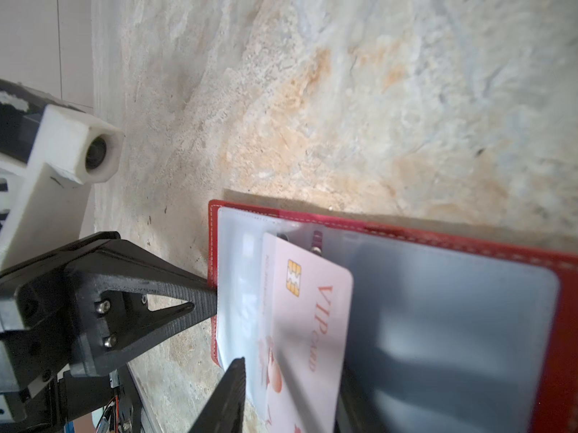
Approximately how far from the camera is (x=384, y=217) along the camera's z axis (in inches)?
3.40

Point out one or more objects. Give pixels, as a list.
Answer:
- pale pink credit card (309, 322)

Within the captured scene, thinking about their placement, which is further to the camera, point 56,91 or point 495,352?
point 56,91

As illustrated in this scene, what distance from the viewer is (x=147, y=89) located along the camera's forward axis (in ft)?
0.85

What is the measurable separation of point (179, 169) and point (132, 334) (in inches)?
4.83

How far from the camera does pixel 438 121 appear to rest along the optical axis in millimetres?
76

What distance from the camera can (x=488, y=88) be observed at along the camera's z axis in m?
0.07

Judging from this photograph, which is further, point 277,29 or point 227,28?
point 227,28

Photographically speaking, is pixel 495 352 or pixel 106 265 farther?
pixel 106 265

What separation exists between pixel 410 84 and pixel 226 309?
136 millimetres

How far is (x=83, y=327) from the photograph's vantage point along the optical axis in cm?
13.3

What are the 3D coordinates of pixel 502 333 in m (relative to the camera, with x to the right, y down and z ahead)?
(0.055, 0.028, 0.061)

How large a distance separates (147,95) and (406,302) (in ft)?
0.97

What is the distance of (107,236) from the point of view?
17.4 cm

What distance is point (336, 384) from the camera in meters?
0.08

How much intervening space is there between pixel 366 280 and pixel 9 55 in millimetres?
708

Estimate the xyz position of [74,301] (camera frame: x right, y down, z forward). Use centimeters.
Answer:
(-11.6, 4.3, 12.7)

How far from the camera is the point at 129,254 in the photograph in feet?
0.48
